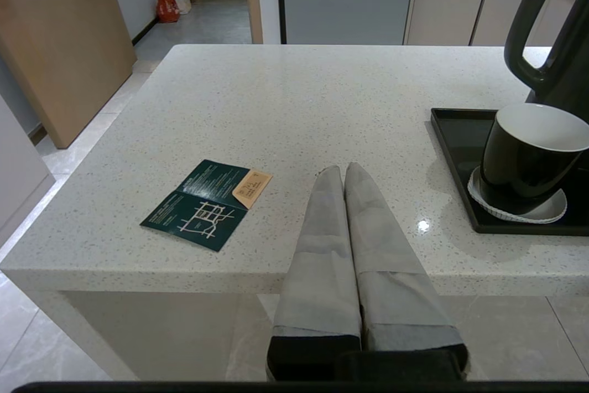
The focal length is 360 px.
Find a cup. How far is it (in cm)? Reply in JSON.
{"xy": [541, 162], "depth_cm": 33.3}
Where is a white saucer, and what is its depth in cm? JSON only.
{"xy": [548, 212], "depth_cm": 38.0}
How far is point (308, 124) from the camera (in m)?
0.55
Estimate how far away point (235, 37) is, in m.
3.26
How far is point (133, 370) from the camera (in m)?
0.54
